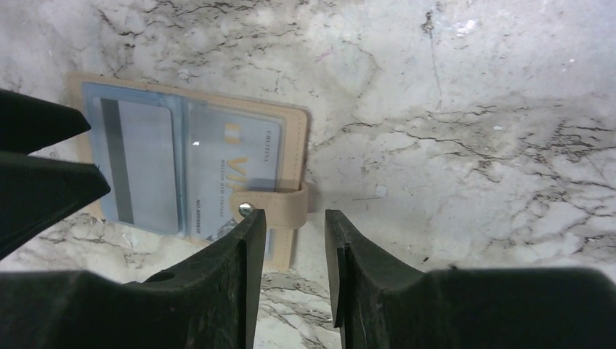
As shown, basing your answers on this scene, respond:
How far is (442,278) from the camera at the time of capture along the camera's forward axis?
3.4 cm

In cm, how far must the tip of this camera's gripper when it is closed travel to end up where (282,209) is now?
2.5

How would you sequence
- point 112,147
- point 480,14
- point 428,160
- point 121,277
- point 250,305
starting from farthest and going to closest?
point 121,277 → point 112,147 → point 428,160 → point 480,14 → point 250,305

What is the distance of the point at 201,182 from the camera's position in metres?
0.20

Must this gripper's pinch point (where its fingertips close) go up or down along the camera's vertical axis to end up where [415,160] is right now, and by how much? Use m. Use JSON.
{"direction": "up", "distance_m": 0.027}

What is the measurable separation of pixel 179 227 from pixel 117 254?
0.270 feet

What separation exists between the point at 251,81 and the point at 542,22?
0.14m

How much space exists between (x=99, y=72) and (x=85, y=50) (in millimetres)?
15

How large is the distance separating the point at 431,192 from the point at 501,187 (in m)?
0.03

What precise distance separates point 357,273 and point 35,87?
25.8 centimetres

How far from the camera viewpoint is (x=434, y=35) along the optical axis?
0.465 feet

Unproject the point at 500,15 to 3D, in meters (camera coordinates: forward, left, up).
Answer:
(0.133, -0.081, 0.069)

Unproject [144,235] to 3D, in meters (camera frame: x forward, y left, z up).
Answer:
(0.234, 0.124, -0.044)

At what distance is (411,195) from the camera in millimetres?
170

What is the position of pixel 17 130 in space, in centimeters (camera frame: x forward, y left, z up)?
(15.6, 14.7, 2.3)

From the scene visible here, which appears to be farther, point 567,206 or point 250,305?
point 567,206

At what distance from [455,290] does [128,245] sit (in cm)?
26.5

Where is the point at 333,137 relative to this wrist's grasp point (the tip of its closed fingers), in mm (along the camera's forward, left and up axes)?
(21, -19, 40)

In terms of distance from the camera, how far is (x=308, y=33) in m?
0.16

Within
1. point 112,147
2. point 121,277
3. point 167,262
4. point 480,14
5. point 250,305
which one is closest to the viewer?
point 250,305

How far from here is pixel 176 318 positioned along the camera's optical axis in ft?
0.17

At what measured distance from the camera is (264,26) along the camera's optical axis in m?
0.16

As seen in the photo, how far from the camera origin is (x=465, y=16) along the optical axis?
0.14 metres

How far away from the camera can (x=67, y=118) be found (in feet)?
0.55

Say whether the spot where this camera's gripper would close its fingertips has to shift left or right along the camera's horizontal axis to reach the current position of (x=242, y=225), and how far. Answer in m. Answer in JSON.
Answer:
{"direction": "left", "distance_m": 0.019}

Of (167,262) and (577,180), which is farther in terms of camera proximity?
(167,262)

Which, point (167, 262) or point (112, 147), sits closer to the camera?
point (112, 147)
